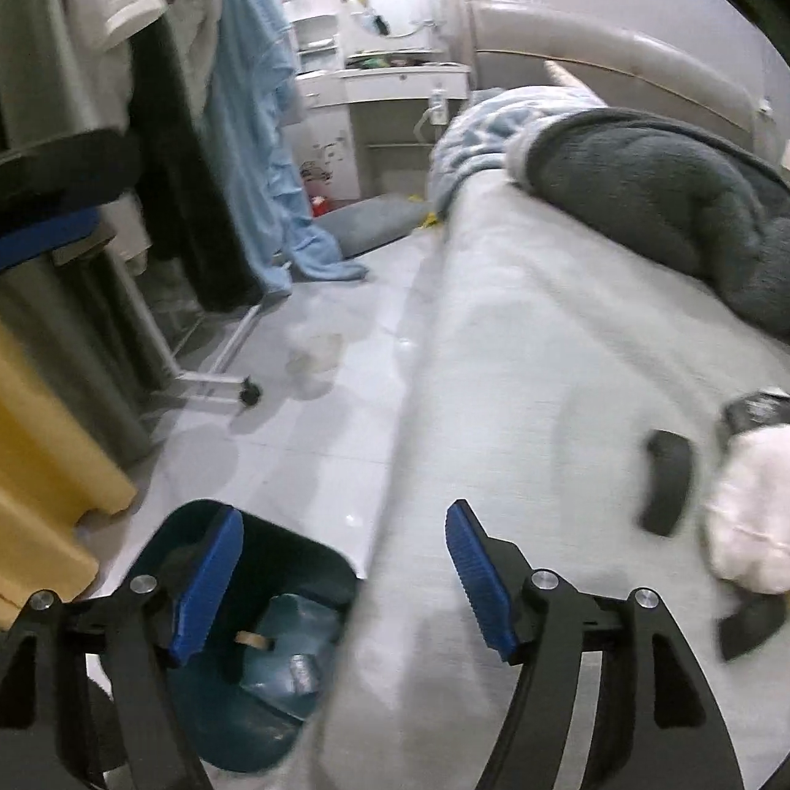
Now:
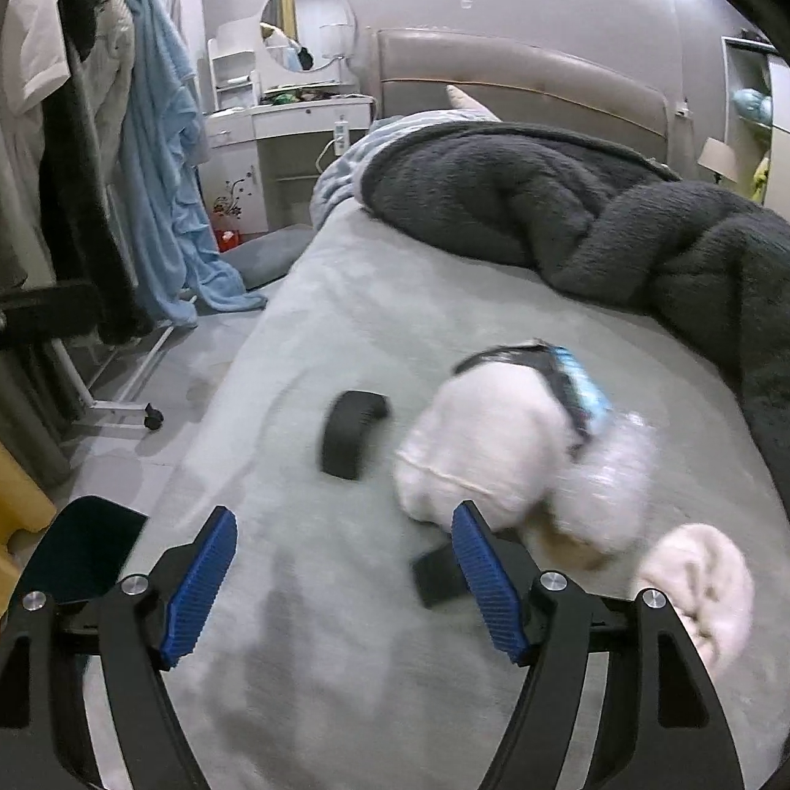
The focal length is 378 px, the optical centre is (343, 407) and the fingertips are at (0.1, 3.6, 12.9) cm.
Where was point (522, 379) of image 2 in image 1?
out of view
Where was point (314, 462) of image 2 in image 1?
[630, 515]
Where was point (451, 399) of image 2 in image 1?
[770, 462]
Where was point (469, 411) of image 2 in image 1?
out of view
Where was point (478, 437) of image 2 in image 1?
out of view
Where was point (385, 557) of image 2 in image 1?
[701, 618]
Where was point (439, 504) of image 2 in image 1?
[766, 570]
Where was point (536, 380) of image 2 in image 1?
out of view
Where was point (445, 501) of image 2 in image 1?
[773, 567]
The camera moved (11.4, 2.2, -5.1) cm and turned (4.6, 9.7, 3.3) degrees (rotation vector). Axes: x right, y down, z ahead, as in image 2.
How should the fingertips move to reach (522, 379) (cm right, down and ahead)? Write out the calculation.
Match in image 1: out of view, so can't triangulate
Depth by eye ≈ 12.6 cm
Right of the camera ≈ 6.5 cm
Down from the camera ≈ -1.0 cm
From the fingertips = (right, down, depth) - fingertips = (6.5, -1.0, 12.6) - (0.1, 3.6, 12.9) = (6.4, -4.6, -0.3) cm
Between the fingers? no
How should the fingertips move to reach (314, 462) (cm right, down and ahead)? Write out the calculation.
Match in image 1: (630, 515)
Lens distortion: too large to triangulate
Depth by eye ≈ 18.4 cm
Right of the camera = (x - centre x) · depth / focal length = (314 - 343) · 18.4 / 378 = -1.4 cm
Down from the camera = (y - centre y) · depth / focal length = (462 - 407) · 18.4 / 378 = 2.7 cm
From the fingertips = (right, down, depth) - fingertips = (-1.4, 2.7, 18.4) - (0.1, 3.6, 12.9) = (-1.5, -0.9, 5.5) cm
Between the fingers? no
